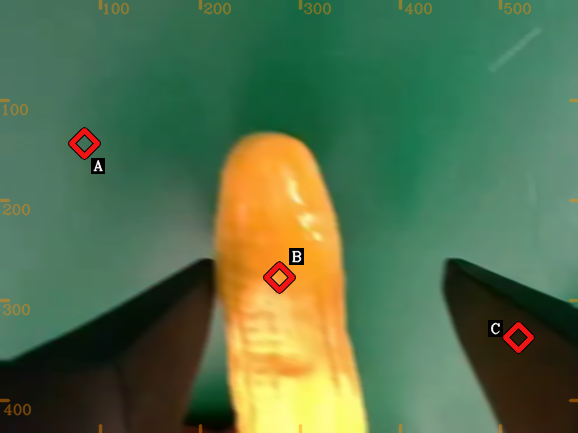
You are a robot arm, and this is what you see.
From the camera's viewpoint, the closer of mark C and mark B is mark C.
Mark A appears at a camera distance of 105 millimeters.
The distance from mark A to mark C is 113 millimeters.
